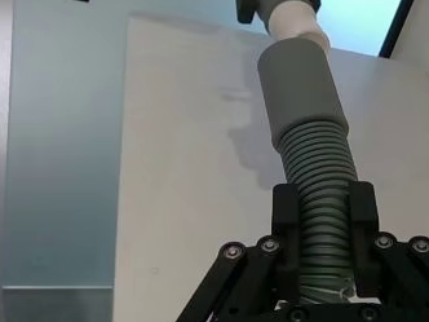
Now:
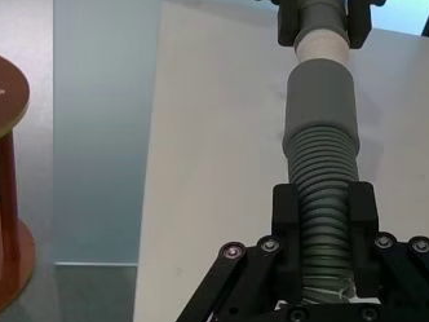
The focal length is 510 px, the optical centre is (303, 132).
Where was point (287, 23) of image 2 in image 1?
moved
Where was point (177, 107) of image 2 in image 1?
[148, 118]
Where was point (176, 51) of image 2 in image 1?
[145, 64]
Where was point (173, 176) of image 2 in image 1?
[147, 182]
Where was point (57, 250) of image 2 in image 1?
[5, 273]
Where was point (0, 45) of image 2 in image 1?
out of view
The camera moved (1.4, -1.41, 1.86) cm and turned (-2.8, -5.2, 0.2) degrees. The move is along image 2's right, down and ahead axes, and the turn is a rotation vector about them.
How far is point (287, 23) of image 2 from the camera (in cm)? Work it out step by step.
Same point in image 1: it moved, so can't triangulate
Depth ~ 27.3 cm
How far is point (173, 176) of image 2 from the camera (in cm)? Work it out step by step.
Same point in image 1: (147, 182)
Lens distortion: small
Without the rotation = (147, 182) rotated by (2.8, 5.2, -0.2) degrees = (197, 157)
Disparity in x = 197 - 173 = 24 px
Pixels from centre = 197 - 303 = -106 px
Depth = (focal length * move right - pixels from centre * move ahead) / disparity = (510 * 1.4 - (-106) * 1.86) / 24 = (714 - (-197.16)) / 24 = 911.16 / 24 = 38.0 cm
